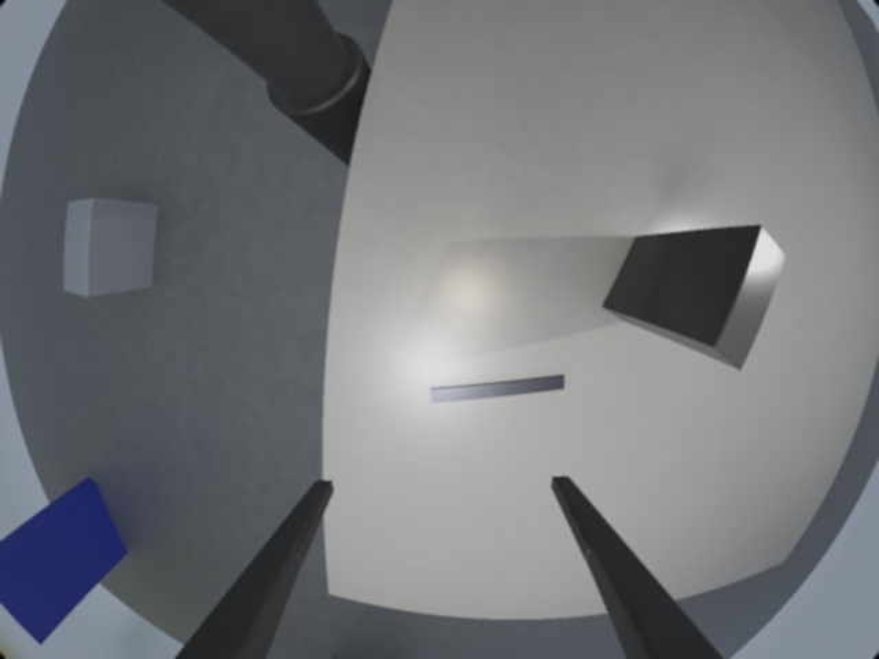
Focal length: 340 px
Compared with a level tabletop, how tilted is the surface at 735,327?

about 0°

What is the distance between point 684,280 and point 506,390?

about 163 mm

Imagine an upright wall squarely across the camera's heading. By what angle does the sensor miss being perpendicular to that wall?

about 11°

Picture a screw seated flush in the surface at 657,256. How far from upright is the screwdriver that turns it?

about 90°

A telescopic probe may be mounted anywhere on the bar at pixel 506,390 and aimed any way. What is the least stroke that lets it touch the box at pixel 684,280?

about 65 mm

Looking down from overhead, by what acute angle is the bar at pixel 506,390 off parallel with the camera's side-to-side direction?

about 6°

